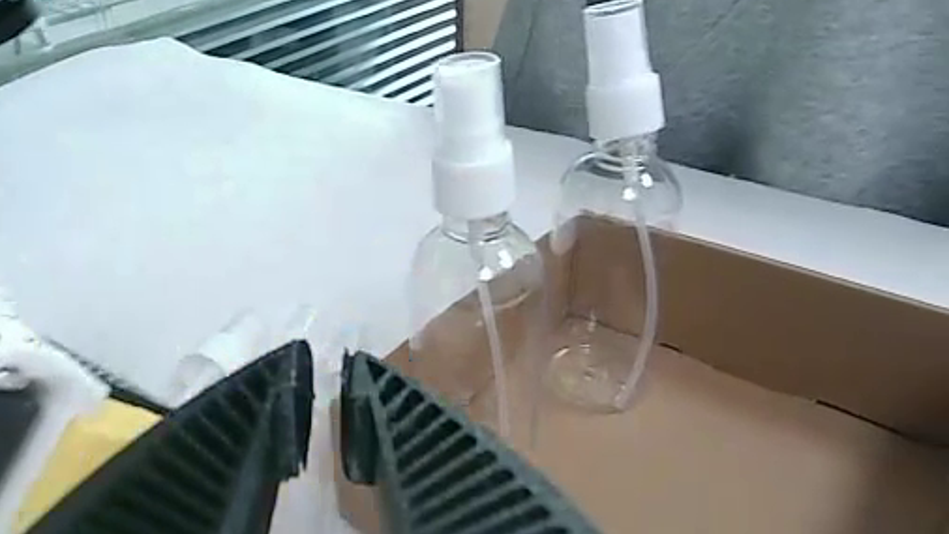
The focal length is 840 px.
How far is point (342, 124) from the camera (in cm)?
63.4
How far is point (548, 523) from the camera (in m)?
0.092
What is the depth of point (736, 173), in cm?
55.7
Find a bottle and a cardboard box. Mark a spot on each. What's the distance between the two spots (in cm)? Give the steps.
Bottle: pixel (617, 180), depth ≈ 30.6 cm
Cardboard box: pixel (771, 484), depth ≈ 30.0 cm
Gap in the image plane ≈ 12.0 cm
Depth gap = 30.6 - 30.0 = 0.6 cm
Distance = √(gap in the image plane² + depth gap²) = √(12.0² + 0.6²) = 12.0 cm
